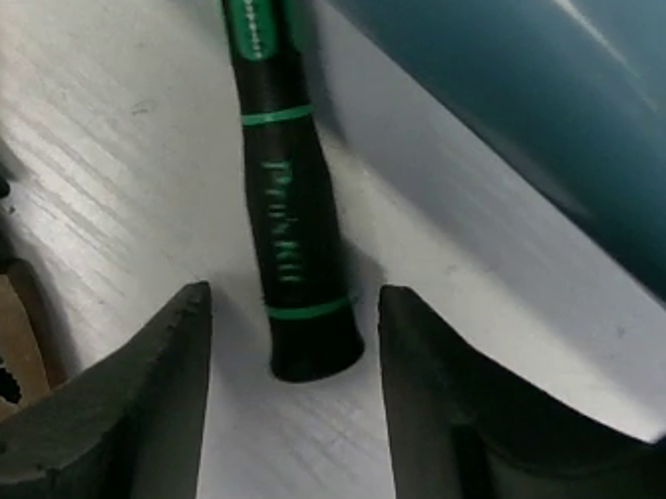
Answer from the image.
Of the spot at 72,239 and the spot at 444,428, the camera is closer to the spot at 444,428.
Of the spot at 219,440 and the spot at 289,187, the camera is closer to the spot at 289,187.
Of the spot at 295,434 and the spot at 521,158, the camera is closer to the spot at 521,158.
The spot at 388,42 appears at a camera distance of 61 millimeters.
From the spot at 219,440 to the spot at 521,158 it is 114 millimeters.
